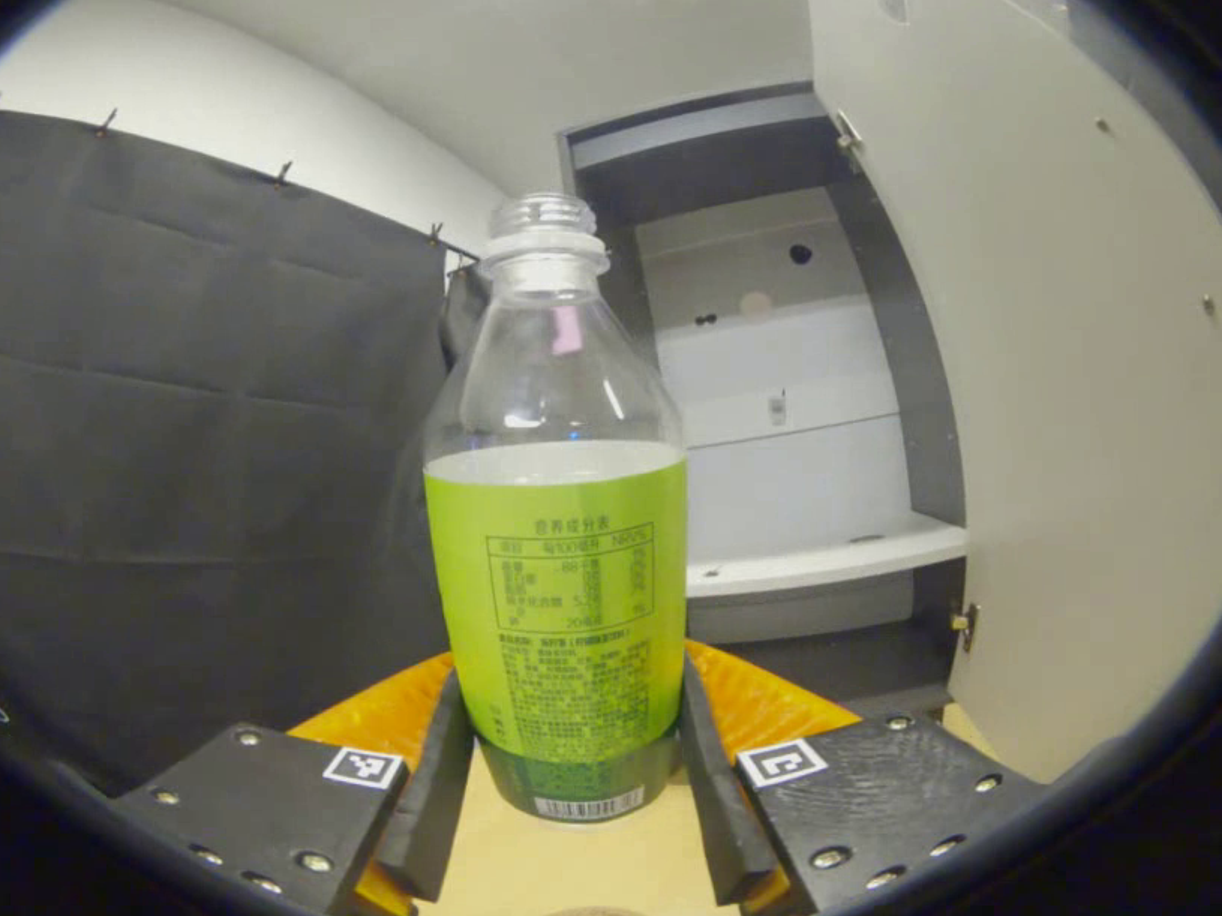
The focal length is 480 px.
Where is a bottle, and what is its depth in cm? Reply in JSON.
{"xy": [552, 432], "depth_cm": 9.0}
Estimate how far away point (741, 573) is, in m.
0.454
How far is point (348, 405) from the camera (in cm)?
109.8
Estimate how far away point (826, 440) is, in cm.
64.6
